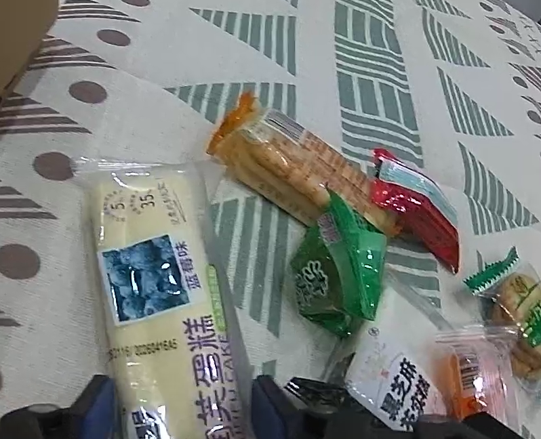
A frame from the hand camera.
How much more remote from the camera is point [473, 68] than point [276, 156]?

Point [473, 68] is farther by 17.8 centimeters.

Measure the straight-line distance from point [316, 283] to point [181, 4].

My estimate is 20.6 centimeters.

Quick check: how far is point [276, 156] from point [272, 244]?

They're about 3.8 centimeters apart.

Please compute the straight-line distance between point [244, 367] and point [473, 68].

It's about 34.3 centimeters.

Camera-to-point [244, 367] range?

Its depth is about 17.2 centimeters.

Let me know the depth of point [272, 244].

The depth is 22.0 centimeters.

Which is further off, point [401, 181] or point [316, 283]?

That's point [401, 181].

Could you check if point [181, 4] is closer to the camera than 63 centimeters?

Yep.

